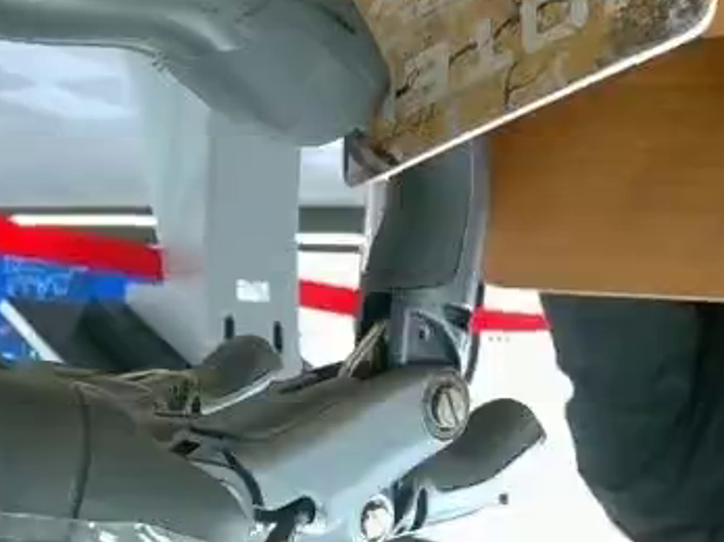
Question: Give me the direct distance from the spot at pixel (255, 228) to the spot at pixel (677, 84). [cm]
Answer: 110.6 centimeters

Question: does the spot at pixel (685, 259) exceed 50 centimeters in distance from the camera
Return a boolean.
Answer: False

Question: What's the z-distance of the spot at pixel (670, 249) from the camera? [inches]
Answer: 8.0 inches

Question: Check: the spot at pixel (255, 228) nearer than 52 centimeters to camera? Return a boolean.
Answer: False

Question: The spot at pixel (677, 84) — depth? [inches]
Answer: 8.2 inches

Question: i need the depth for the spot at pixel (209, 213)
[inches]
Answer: 48.5 inches

